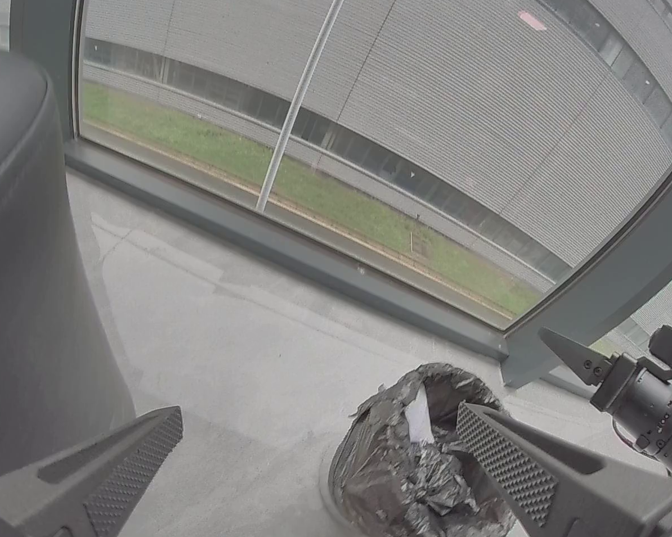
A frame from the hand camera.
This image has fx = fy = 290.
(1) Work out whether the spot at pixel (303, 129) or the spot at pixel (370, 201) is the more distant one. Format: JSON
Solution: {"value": "spot at pixel (370, 201)"}
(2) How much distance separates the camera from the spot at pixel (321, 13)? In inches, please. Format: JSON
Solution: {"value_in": 16}
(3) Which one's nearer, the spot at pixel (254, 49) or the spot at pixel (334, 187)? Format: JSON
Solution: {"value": "spot at pixel (254, 49)"}
